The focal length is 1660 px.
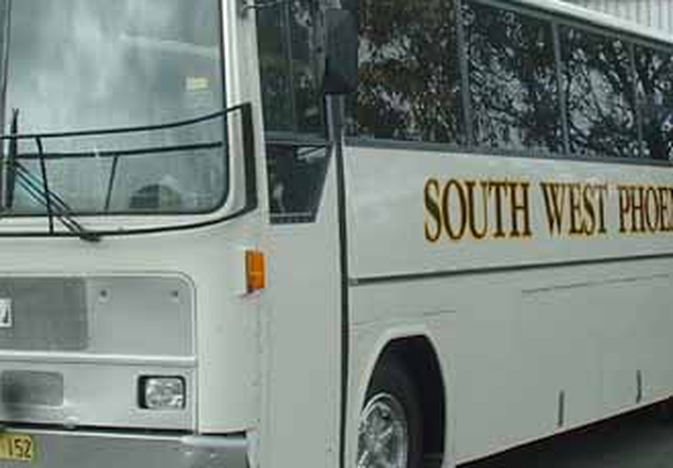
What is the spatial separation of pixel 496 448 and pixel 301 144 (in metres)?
2.68

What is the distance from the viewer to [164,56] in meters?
7.37

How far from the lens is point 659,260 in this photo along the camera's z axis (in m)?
12.2

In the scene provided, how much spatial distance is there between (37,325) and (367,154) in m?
1.88

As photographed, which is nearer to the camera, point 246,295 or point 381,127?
point 246,295

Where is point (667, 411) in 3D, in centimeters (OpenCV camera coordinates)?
(276, 148, 1393)

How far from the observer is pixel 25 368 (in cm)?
750

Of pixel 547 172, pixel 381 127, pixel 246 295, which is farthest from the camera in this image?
pixel 547 172

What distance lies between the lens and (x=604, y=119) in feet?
37.4

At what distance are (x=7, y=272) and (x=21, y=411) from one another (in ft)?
2.05

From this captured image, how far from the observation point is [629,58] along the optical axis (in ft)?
39.6

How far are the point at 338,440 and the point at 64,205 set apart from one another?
1701mm

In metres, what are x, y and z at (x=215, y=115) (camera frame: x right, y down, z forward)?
(-0.52, -0.51, 7.16)

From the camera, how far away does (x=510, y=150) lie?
9.86 m

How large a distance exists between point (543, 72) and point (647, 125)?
77.6 inches

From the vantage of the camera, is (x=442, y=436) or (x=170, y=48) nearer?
(x=170, y=48)

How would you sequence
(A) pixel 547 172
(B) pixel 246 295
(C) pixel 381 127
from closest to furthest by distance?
(B) pixel 246 295
(C) pixel 381 127
(A) pixel 547 172

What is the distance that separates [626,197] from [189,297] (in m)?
5.25

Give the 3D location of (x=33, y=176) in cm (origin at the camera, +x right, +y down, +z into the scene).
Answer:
(-136, -26, 749)

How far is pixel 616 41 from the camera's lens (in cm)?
1186

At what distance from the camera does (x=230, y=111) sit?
7.17 metres

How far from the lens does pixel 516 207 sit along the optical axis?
9881 mm

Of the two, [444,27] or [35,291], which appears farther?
[444,27]
